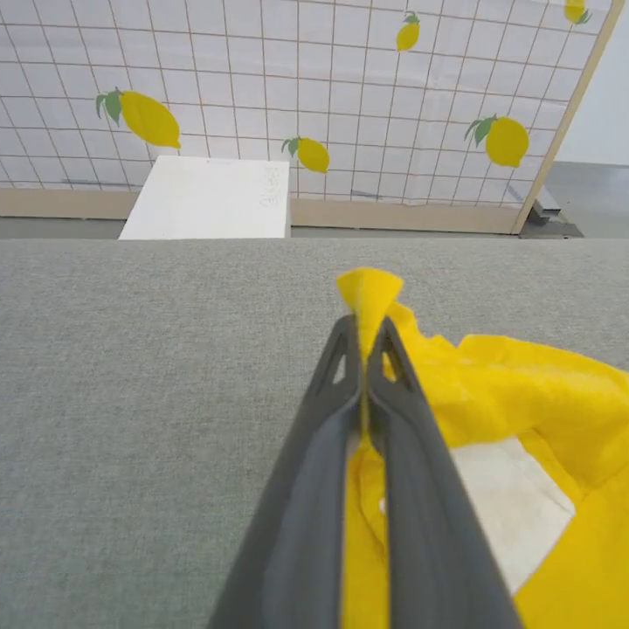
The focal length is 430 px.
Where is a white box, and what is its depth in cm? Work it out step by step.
Location: (208, 197)
Edge pixels: (137, 197), (286, 197)
Apparent size = 286 - 137 = 149 px
Physical size ≈ 22.3 cm
Depth = focal length · physical size / apparent size = 430 · 22.3 / 149 = 64.4 cm
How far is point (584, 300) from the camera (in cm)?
25.2
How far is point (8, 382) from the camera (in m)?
0.185
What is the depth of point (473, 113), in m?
0.685
